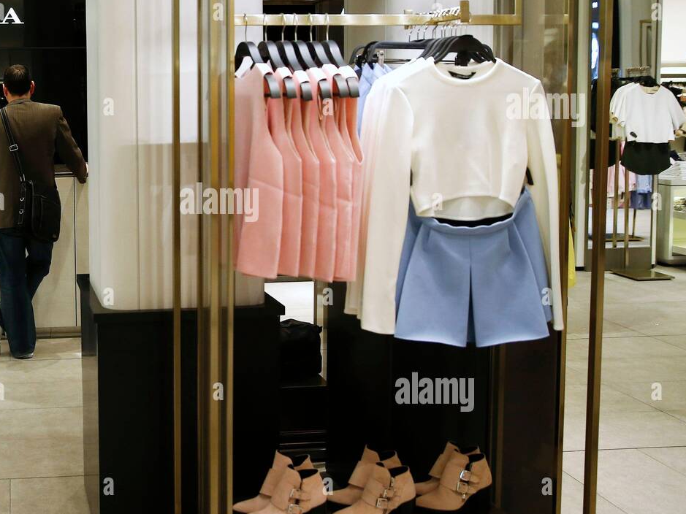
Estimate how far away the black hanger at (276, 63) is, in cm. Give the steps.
Endpoints: (267, 39), (297, 98)
Actual size ≈ 17.6 cm
Apparent size = sqrt((297 - 267)^2 + (98 - 39)^2) = 66 px
Focal length ≈ 960 px
Distance = focal length * actual size / apparent size = 960 * 17.6 / 66 = 256.0 cm
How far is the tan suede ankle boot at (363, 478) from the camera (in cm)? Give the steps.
Endpoints: (331, 503), (394, 452)
Actual size ≈ 24.0 cm
Apparent size = sqrt((394 - 331)^2 + (503 - 452)^2) = 81 px
Distance = focal length * actual size / apparent size = 960 * 24.0 / 81 = 284.4 cm
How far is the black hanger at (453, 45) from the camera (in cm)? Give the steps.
Endpoints: (421, 56), (490, 47)
Actual size ≈ 19.1 cm
Apparent size = sqrt((490 - 421)^2 + (56 - 47)^2) = 70 px
Distance = focal length * actual size / apparent size = 960 * 19.1 / 70 = 261.9 cm
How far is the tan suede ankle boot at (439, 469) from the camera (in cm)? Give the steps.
Endpoints: (417, 495), (477, 447)
Actual size ≈ 23.5 cm
Apparent size = sqrt((477 - 417)^2 + (495 - 447)^2) = 77 px
Distance = focal length * actual size / apparent size = 960 * 23.5 / 77 = 293.0 cm
